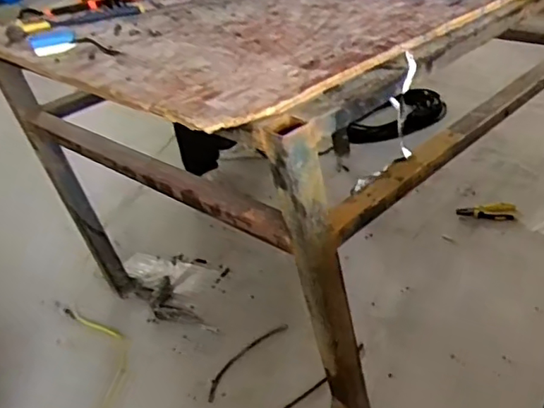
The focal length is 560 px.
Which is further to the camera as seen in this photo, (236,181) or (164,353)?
(236,181)

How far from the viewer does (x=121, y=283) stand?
66.94 inches

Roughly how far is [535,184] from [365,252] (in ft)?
2.017

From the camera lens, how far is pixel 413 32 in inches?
34.05

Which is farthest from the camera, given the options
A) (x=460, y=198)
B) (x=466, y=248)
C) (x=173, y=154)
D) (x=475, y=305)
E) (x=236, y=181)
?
(x=173, y=154)

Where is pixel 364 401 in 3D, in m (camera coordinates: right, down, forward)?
(0.166, 0.354, 0.965)

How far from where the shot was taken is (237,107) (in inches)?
29.19

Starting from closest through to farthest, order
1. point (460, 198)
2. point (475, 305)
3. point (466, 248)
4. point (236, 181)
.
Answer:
point (475, 305) < point (466, 248) < point (460, 198) < point (236, 181)

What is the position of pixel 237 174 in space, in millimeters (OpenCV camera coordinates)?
(-103, -100, 2045)

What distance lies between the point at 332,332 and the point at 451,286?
0.689 m

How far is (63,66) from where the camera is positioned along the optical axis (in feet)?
3.329

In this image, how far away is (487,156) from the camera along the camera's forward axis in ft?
6.342

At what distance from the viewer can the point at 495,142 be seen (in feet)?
6.602

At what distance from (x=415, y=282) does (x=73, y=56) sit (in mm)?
943

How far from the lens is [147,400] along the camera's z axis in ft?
4.407

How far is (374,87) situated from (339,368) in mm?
450

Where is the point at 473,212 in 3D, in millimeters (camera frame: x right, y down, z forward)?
(623, 24, 1645)

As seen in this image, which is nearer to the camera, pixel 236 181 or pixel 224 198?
pixel 224 198

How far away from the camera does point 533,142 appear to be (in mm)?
1981

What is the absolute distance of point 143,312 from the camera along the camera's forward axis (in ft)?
5.273

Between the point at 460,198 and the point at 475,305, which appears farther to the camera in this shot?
the point at 460,198

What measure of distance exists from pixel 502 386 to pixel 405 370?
0.226m

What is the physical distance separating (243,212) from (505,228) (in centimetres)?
99.3
